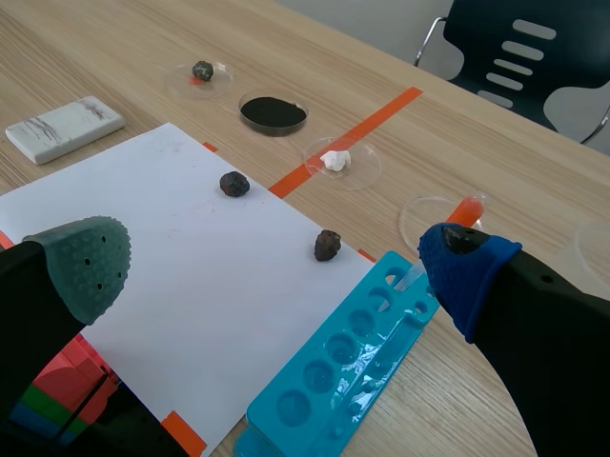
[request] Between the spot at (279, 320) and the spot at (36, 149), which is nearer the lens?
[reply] spot at (279, 320)
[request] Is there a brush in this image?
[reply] no
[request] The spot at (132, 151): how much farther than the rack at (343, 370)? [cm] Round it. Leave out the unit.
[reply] 19
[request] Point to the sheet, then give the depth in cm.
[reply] (180, 248), 34 centimetres
